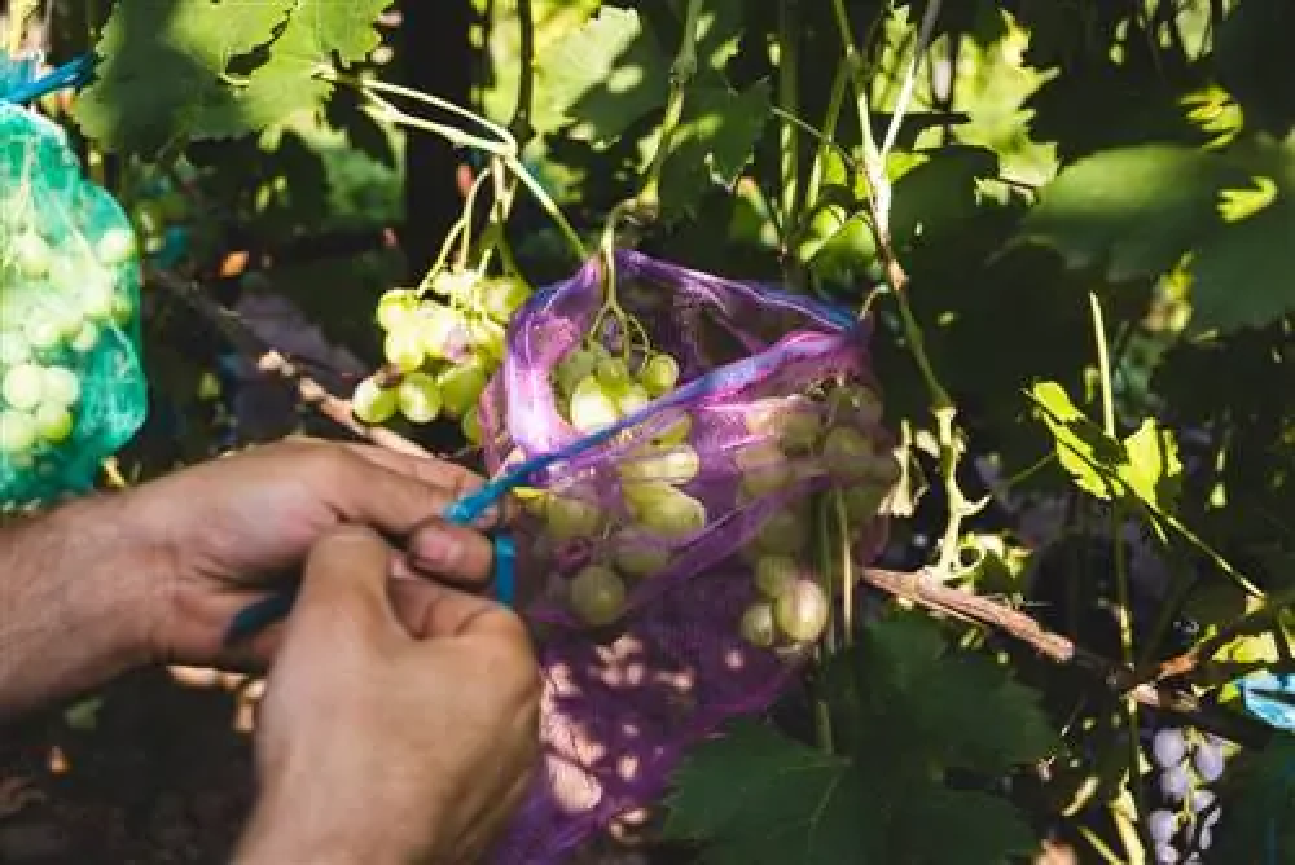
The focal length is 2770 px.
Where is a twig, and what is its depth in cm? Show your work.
Location: (1058, 646)
Endpoints: (861, 568), (1265, 739)
Apparent size = √((1265 − 861)² + (739 − 568)²) = 439 px
Real size ≈ 17.5 cm
Distance = focal length × real size / apparent size = 2770 × 17.5 / 439 = 110.4 cm
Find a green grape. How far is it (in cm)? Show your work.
Location: (664, 508)
Endpoints: (625, 495), (705, 524)
Apparent size = √((705 − 625)² + (524 − 495)²) = 85 px
Real size ≈ 3.2 cm
Distance = focal length × real size / apparent size = 2770 × 3.2 / 85 = 104.3 cm
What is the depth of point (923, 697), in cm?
110.4
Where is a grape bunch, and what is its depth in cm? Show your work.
Location: (439, 348)
Endpoints: (379, 423), (495, 278)
Apparent size = √((495 − 379)² + (423 − 278)²) = 186 px
Real size ≈ 7.9 cm
Distance = focal length × real size / apparent size = 2770 × 7.9 / 186 = 117.7 cm
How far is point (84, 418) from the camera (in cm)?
129.2
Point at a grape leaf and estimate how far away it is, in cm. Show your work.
Location: (1130, 208)
Endpoints: (1021, 236), (1244, 179)
Apparent size = √((1244 − 1021)² + (236 − 179)²) = 230 px
Real size ≈ 9.0 cm
Distance = focal length × real size / apparent size = 2770 × 9.0 / 230 = 108.4 cm
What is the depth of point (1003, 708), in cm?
110.1
